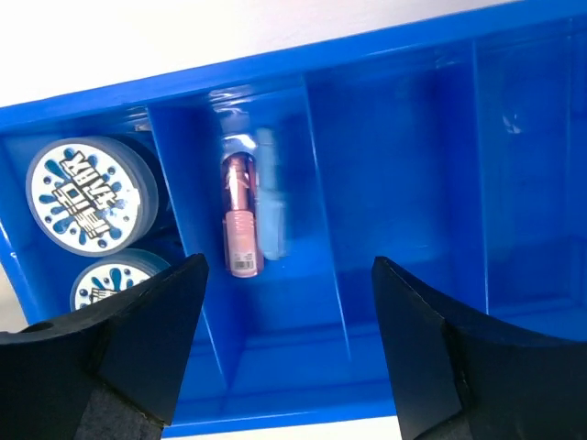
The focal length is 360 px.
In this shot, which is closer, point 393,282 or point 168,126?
point 393,282

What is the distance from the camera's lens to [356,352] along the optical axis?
0.802ft

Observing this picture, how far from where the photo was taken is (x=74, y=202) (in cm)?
18.6

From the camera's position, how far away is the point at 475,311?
0.295 feet

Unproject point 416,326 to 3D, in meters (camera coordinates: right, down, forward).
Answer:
(0.029, 0.028, 0.092)

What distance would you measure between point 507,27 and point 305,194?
0.475 ft

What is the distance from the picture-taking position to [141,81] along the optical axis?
158 millimetres

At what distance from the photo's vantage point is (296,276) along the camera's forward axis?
0.27 metres

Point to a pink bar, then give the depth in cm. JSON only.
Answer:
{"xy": [240, 219], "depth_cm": 24.2}

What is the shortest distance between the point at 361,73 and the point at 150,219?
0.15 meters

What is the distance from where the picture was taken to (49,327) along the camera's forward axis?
7.5 centimetres

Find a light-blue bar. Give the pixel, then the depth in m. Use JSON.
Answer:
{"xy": [272, 207], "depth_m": 0.240}

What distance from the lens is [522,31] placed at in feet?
0.53

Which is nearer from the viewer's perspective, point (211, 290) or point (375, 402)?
point (375, 402)

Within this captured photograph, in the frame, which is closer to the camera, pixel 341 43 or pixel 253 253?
pixel 341 43

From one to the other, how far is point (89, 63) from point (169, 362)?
218mm

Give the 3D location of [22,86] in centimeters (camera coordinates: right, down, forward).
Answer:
(-19.1, -9.0, 24.4)

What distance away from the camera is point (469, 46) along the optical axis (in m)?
0.17

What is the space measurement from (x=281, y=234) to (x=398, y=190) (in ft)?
0.28
